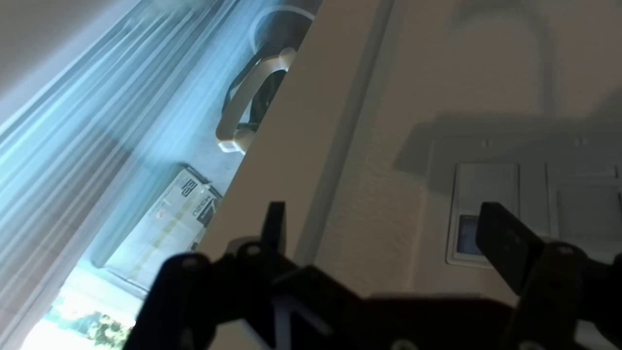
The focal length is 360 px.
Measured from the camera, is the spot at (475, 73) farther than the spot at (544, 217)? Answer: yes
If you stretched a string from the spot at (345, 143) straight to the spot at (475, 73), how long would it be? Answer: ~4 inches
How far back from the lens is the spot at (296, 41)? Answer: ~49 inches
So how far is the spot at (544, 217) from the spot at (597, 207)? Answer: ~1 inch
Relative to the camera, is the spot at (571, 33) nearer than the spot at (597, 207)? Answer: no
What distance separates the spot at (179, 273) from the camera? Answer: ~4 inches
